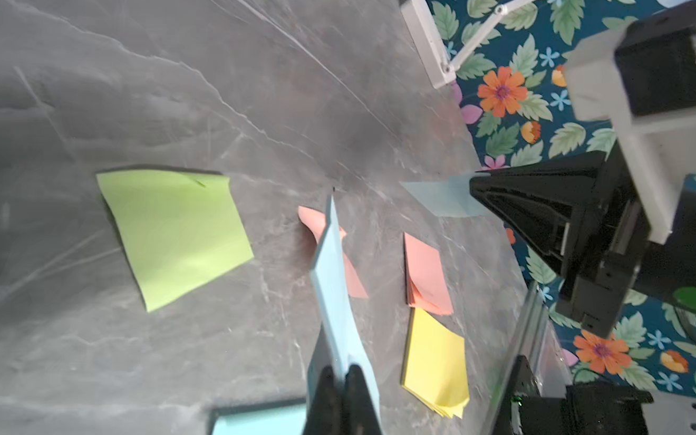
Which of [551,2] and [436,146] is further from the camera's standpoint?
[551,2]

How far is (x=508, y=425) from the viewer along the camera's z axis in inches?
17.94

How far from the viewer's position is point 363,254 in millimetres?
345

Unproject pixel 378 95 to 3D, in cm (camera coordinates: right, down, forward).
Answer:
(3.9, -14.8, 44.2)

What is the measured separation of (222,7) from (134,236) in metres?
0.19

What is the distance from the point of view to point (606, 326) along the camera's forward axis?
179 millimetres

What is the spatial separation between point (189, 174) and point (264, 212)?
6.0 cm

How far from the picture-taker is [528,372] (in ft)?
1.87

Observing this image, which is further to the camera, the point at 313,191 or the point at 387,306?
the point at 387,306

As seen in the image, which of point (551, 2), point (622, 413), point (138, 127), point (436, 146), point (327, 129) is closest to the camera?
point (138, 127)

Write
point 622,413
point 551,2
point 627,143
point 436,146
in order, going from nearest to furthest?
point 627,143 → point 622,413 → point 436,146 → point 551,2

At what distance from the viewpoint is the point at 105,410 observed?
0.17 meters

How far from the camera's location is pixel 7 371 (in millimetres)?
151

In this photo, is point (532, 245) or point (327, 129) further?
point (327, 129)

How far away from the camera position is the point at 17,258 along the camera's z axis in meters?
0.16

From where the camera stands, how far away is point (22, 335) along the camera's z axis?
156mm

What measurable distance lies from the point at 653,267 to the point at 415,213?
0.28 metres

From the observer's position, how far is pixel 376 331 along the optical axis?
1.093ft

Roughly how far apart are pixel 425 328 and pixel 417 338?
0.02m

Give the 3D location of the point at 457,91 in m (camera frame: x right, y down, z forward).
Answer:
(0.232, -0.252, 0.729)

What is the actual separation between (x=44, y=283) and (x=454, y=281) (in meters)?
0.42

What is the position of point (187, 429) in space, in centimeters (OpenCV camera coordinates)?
(-8.5, 10.4, 19.7)

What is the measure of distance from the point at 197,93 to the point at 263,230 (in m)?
0.10
